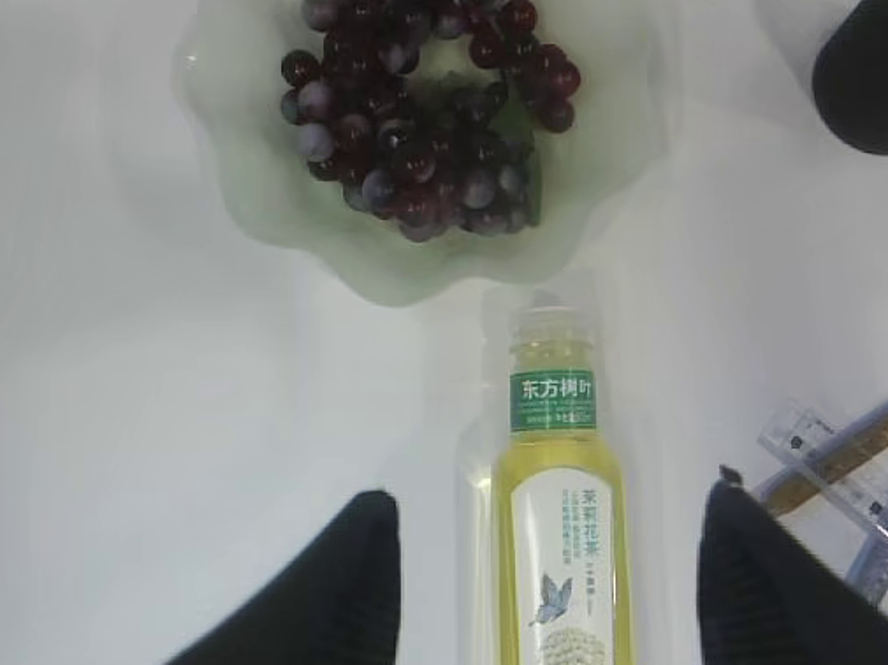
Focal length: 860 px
In the wrist-mounted camera's frame, is an up or a down shift needed to point at the pale green plate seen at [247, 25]?
up
How far are the pincers' tips from the ruler in metres? No need to be exact.
0.34 metres
How far in front of the end effector tip, along its axis, is the pale green plate in metres? No need to be exact.
0.33 metres
In which direction and by how much should the end effector translate sideways to align with the pale green plate in metres? No need to be exact.
left: 0.14 metres
